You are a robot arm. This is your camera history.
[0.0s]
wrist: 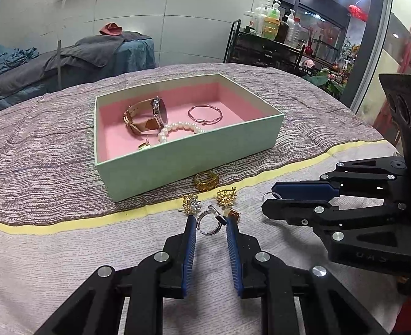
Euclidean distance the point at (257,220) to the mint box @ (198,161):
0.077 metres.
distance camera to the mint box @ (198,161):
0.180 metres.
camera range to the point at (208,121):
0.260 metres.
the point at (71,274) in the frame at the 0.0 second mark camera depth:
0.100 metres.
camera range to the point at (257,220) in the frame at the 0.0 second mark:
0.156 metres.
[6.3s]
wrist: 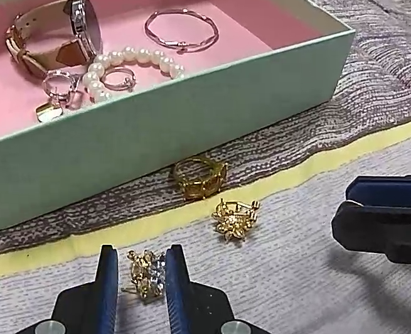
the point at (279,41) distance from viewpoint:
0.246 metres.
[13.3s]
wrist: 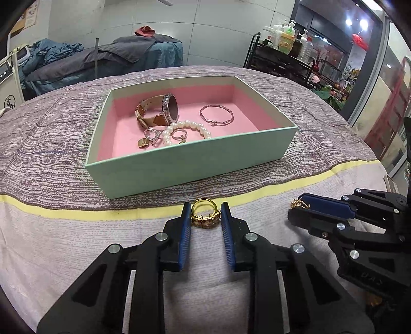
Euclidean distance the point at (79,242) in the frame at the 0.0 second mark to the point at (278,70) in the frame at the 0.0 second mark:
0.647 metres.
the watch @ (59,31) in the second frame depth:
0.243 metres.
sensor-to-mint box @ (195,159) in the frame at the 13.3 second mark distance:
0.127 metres.
